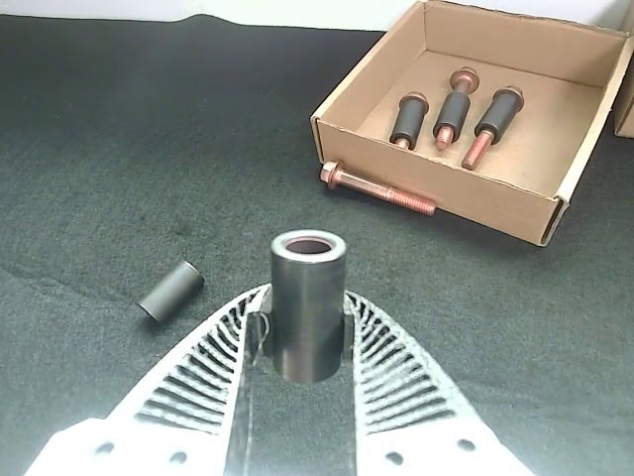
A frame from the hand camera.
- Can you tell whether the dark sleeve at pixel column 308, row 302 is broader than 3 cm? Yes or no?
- no
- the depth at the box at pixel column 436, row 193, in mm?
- 279 mm
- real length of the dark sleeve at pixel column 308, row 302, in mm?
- 39 mm
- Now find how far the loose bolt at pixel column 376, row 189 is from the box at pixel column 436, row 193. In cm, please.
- 3.9 cm
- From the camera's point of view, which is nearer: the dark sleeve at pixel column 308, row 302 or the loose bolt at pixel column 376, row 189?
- the dark sleeve
